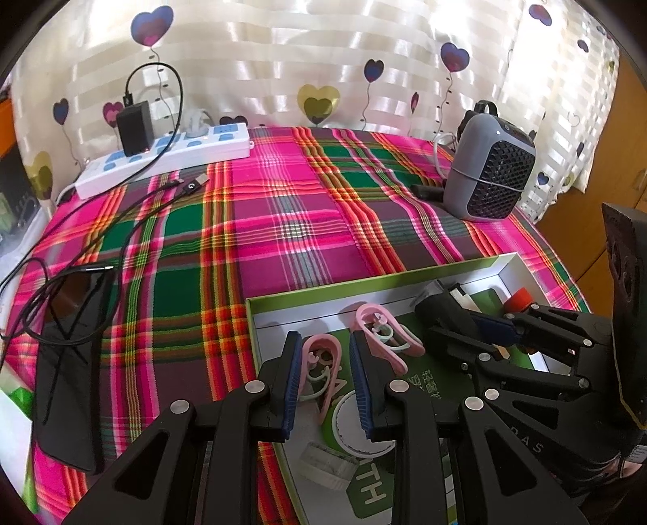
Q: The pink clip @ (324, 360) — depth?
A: 13.8 centimeters
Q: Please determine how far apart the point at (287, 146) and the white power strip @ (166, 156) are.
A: 16.3 centimeters
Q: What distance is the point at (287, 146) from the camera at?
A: 30.9 centimeters
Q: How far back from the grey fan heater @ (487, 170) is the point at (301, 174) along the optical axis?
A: 6.8 centimeters
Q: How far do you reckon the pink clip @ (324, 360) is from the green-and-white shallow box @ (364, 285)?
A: 4.9 centimeters
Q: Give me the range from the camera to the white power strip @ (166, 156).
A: 23.0 centimeters
